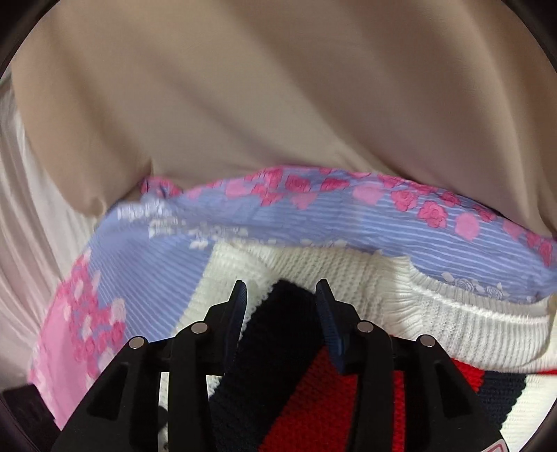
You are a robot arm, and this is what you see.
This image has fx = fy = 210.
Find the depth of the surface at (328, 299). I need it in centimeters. 9.8 centimeters
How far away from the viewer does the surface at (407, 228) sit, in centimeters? 18.8 centimeters
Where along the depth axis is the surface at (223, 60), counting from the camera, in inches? 6.1 inches
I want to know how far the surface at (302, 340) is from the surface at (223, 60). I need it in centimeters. 24.7 centimeters
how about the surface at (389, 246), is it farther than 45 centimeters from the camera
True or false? false
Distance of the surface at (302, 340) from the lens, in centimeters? 12.9 centimeters
